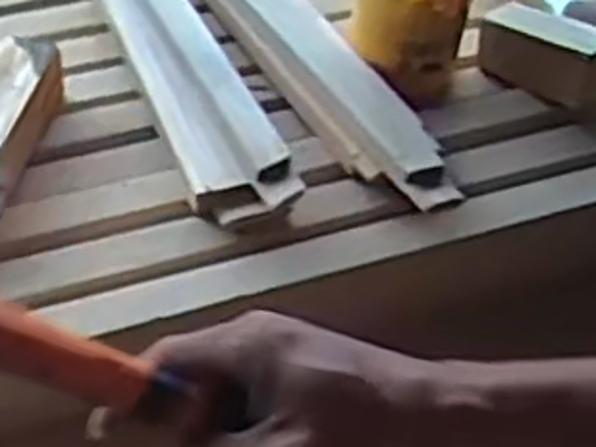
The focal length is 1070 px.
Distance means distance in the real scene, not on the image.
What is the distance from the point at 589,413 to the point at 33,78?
517mm

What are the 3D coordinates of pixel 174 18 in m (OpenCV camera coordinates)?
(-0.104, -0.172, 0.898)

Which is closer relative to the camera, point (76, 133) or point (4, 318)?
point (4, 318)

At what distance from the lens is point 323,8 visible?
3.222 ft

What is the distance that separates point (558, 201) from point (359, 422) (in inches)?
17.10

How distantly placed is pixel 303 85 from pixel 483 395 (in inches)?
17.26

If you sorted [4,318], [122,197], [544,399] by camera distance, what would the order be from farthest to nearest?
1. [122,197]
2. [544,399]
3. [4,318]

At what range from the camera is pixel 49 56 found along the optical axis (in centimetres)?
85.5

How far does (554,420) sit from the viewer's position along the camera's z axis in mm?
478

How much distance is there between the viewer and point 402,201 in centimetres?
80.4

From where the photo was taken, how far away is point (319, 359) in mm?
456

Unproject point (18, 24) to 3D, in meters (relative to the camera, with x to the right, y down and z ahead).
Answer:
(-0.249, -0.178, 0.945)

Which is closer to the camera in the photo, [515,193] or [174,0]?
[515,193]

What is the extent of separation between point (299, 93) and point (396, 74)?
8.2 centimetres

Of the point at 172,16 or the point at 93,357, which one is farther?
the point at 172,16

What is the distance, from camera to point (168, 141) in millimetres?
822

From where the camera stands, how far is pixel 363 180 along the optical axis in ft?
2.682

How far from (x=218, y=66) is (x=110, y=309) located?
0.227 m

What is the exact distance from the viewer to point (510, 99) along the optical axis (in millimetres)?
906

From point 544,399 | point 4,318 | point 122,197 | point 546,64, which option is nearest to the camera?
point 4,318

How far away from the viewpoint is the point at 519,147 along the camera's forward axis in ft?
2.847

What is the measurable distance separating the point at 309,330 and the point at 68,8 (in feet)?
1.909

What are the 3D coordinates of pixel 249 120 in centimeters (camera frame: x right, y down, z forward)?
(-3.6, -7.7, 80.6)
